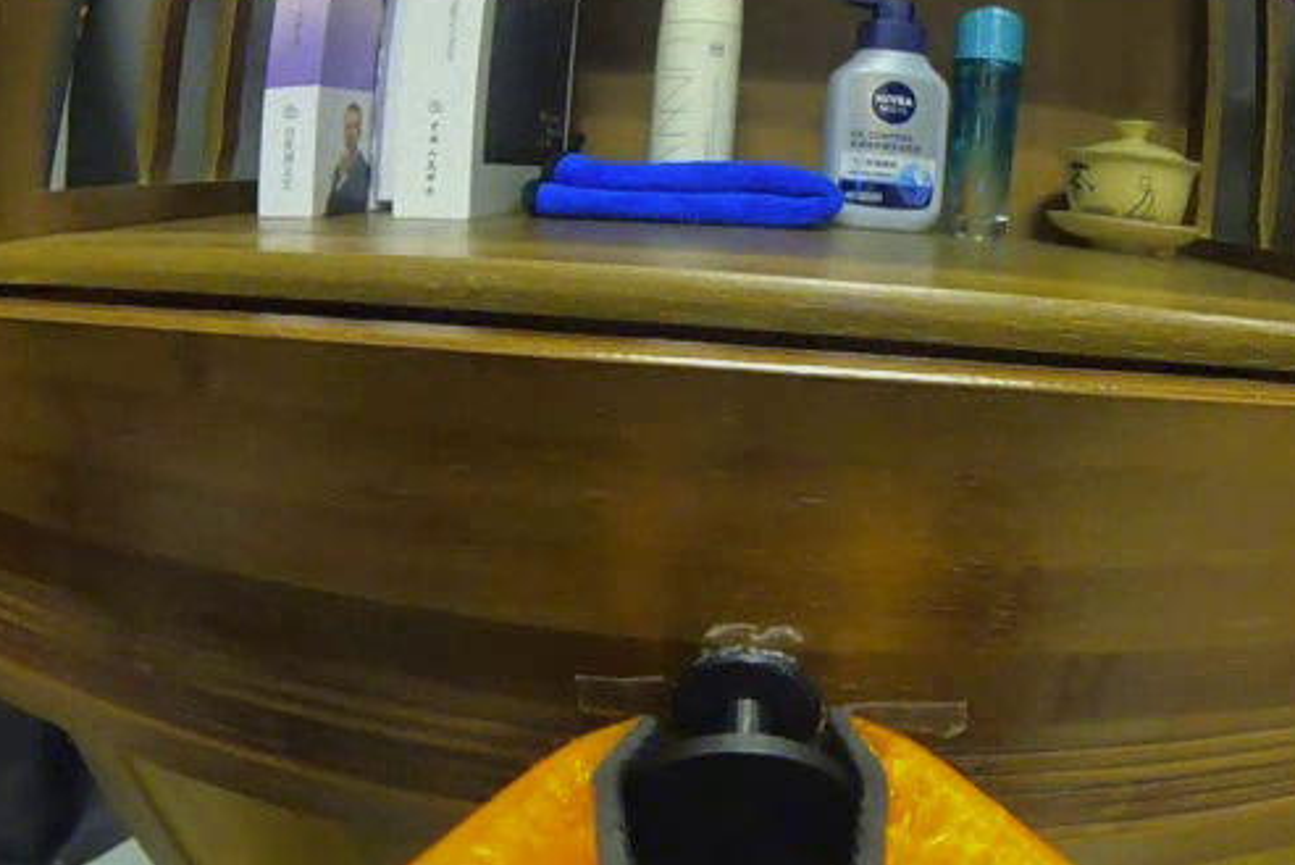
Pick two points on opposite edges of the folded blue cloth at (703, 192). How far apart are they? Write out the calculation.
Actual size ≈ 13.5 cm
Edge pixels: (534, 184), (841, 200)
Apparent size = sqrt((841 - 534)^2 + (200 - 184)^2) = 307 px
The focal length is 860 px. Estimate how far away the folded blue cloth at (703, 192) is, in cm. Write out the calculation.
Depth = focal length * actual size / apparent size = 860 * 13.5 / 307 = 37.8 cm
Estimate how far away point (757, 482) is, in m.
0.15
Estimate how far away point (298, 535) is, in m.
0.15
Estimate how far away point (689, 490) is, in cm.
14.9
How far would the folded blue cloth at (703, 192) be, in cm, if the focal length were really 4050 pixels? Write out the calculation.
Depth = focal length * actual size / apparent size = 4050 * 13.5 / 307 = 178.1 cm
